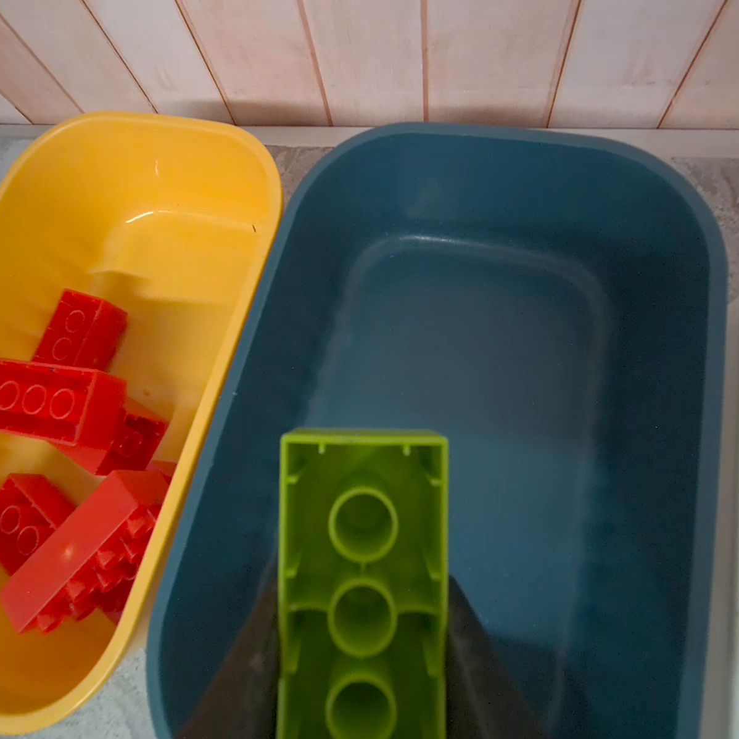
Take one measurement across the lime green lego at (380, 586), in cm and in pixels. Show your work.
Real span: about 3.0 cm
Endpoints: (277, 585), (447, 587)
Span in the image = sqrt((447 - 277)^2 + (587 - 585)^2) = 170 px
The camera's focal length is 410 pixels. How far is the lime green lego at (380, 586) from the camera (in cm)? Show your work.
Depth = focal length * real span / span in the image = 410 * 3.0 / 170 = 7.2 cm
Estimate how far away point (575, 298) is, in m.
0.21
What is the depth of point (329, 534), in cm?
7.6
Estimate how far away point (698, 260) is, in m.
0.15
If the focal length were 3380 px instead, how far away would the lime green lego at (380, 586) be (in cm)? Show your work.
Depth = focal length * real span / span in the image = 3380 * 3.0 / 170 = 59.6 cm
